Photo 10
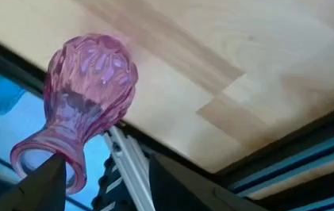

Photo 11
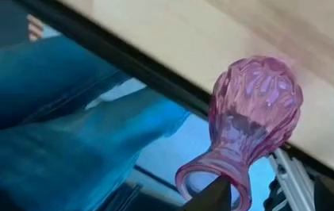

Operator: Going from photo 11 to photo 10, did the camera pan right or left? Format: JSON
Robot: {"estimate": "right"}
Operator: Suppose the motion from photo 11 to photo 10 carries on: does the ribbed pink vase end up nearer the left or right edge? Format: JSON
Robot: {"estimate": "left"}
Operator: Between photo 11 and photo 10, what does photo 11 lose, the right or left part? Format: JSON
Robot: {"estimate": "right"}
